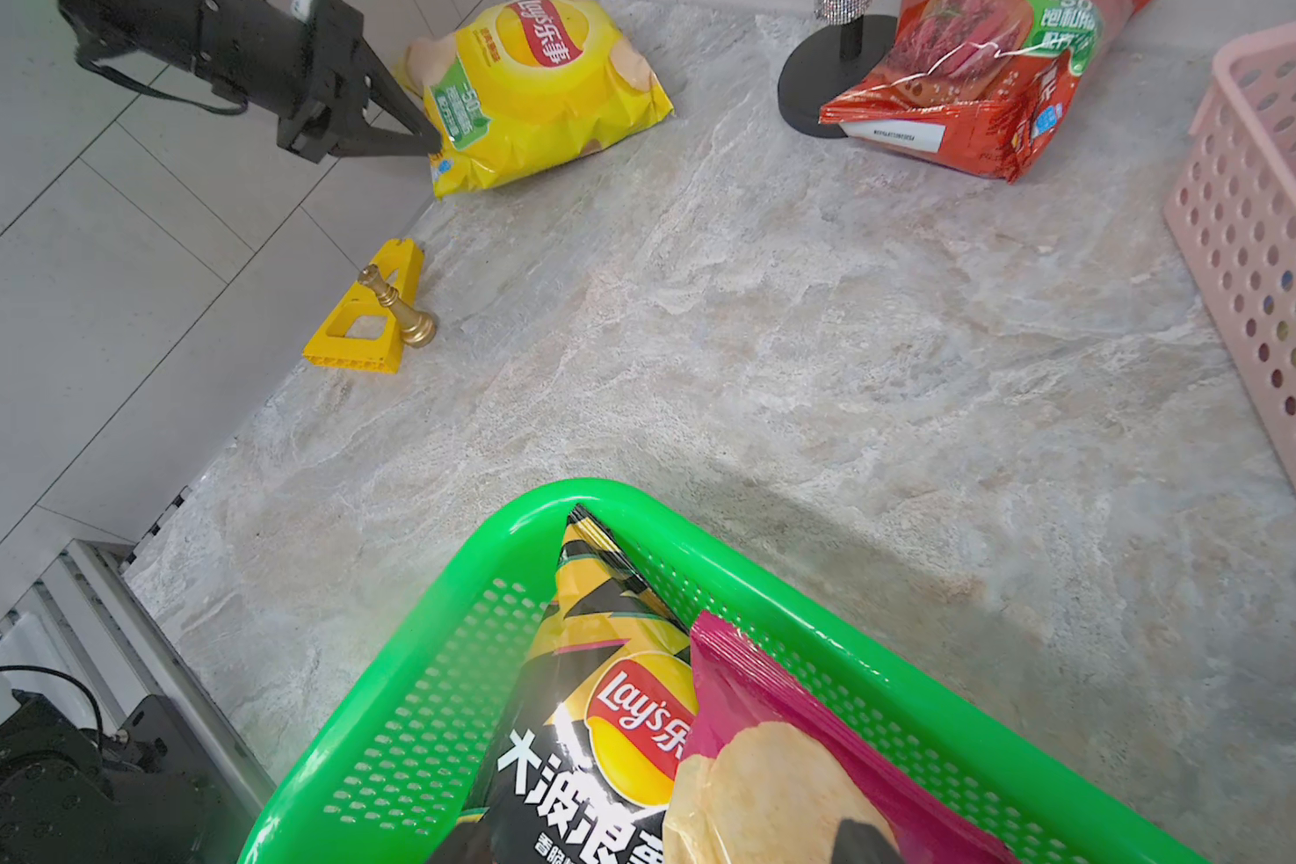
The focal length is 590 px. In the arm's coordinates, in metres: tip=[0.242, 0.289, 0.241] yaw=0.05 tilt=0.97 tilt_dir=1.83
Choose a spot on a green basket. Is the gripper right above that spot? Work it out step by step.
Green basket: pixel (366, 802)
Spot straight below the gripper: (753, 843)
Offset right in the picture ≈ -0.202 m
Offset up in the picture ≈ 0.014 m
Picture right, in the arm's axes = (cos(yaw), sin(yaw)) = (cos(0.05), sin(0.05)) = (0.999, 0.050)
Picture up, in the arm's axes = (-sin(yaw), cos(yaw)) = (-0.050, 0.999)
Move = offset right × picture right + offset up × picture up = -0.202 × (0.999, 0.050) + 0.014 × (-0.050, 0.999) = (-0.202, 0.004) m
Target = tip + move = (0.242, 0.289) + (-0.202, 0.004) = (0.040, 0.293) m
Length of the move = √((-0.202)² + 0.004²) = 0.202 m
Lined up (within 0.02 m)? 0.202 ≥ 0.02, so no
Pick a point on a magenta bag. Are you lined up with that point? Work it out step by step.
Magenta bag: pixel (765, 795)
Spot straight below the gripper: (753, 843)
Offset right in the picture ≈ 0.004 m
Offset up in the picture ≈ 0.012 m
Picture right, in the arm's axes = (cos(yaw), sin(yaw)) = (cos(0.05), sin(0.05)) = (0.999, 0.050)
Picture up, in the arm's axes = (-sin(yaw), cos(yaw)) = (-0.050, 0.999)
Move = offset right × picture right + offset up × picture up = 0.004 × (0.999, 0.050) + 0.012 × (-0.050, 0.999) = (0.003, 0.012) m
Target = tip + move = (0.242, 0.289) + (0.003, 0.012) = (0.245, 0.301) m
Length of the move = √(0.003² + 0.012²) = 0.012 m
Lined up (within 0.02 m)? 0.012 < 0.02, so yes
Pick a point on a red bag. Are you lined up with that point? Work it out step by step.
Red bag: pixel (1011, 19)
Spot straight below the gripper: (753, 843)
Offset right in the picture ≈ 0.165 m
Offset up in the picture ≈ 0.388 m
Picture right, in the arm's axes = (cos(yaw), sin(yaw)) = (cos(0.05), sin(0.05)) = (0.999, 0.050)
Picture up, in the arm's axes = (-sin(yaw), cos(yaw)) = (-0.050, 0.999)
Move = offset right × picture right + offset up × picture up = 0.165 × (0.999, 0.050) + 0.388 × (-0.050, 0.999) = (0.145, 0.396) m
Target = tip + move = (0.242, 0.289) + (0.145, 0.396) = (0.387, 0.685) m
Length of the move = √(0.145² + 0.396²) = 0.422 m
Lined up (within 0.02 m)? 0.422 ≥ 0.02, so no
